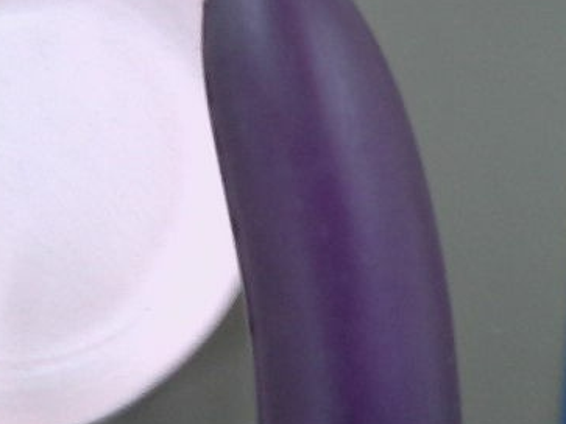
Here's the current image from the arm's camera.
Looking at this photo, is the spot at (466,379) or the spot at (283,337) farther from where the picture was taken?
The spot at (466,379).
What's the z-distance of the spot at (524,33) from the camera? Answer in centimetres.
27.6 cm.
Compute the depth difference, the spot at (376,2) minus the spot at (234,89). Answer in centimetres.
16.5 cm.
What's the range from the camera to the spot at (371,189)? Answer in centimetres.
11.8 cm.
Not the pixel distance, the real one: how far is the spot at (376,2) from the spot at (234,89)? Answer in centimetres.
18.2 cm.
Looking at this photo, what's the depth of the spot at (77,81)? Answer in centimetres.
28.5 cm.
